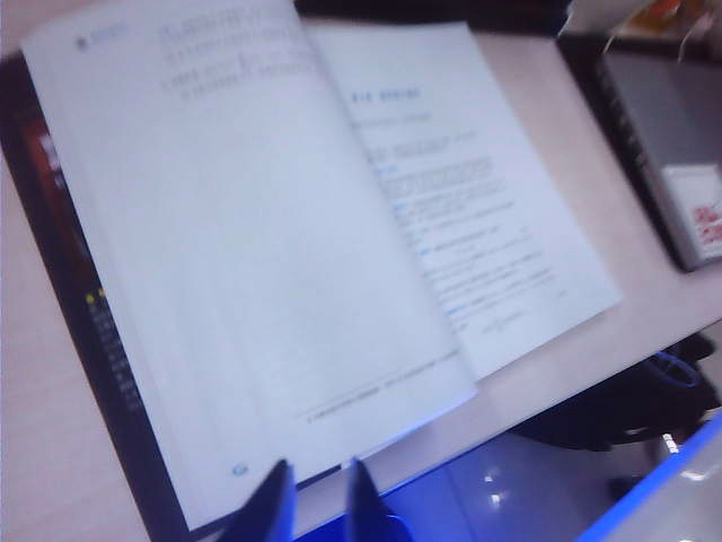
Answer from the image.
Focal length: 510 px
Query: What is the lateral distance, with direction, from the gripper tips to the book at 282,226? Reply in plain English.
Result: It's 3.4 centimeters to the left.
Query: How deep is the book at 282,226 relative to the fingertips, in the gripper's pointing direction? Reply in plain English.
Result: Approx. 15.6 centimeters.
